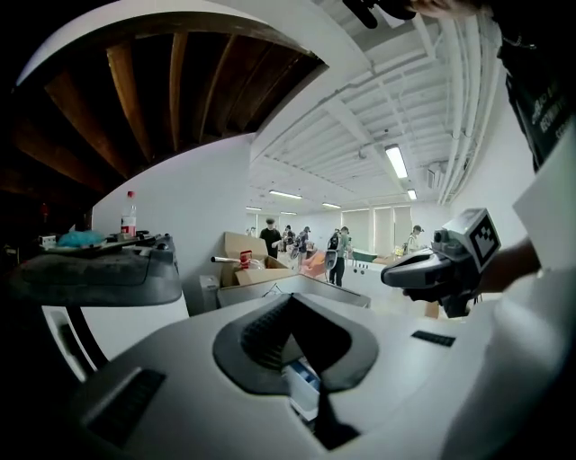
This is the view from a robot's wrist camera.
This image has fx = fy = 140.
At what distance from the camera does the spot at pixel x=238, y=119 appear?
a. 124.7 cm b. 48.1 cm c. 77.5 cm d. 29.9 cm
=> a.
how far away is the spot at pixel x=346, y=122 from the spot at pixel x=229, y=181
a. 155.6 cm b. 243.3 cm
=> a.
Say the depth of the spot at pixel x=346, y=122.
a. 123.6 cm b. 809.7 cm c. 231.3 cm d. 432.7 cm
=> a.
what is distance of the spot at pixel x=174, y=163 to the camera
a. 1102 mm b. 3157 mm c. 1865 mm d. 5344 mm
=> a.
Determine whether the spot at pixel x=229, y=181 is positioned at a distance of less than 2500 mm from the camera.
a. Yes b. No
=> a.
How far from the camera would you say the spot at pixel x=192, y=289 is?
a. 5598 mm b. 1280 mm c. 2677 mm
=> b.
